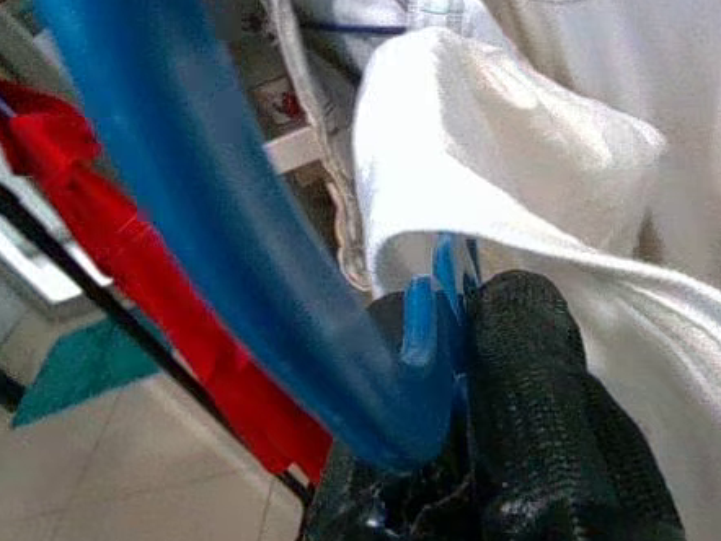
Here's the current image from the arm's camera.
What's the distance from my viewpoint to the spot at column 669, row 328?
~8.8 centimeters.

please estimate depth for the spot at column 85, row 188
~64.1 centimeters.

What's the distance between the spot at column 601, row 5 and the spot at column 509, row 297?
~45.1 centimeters.

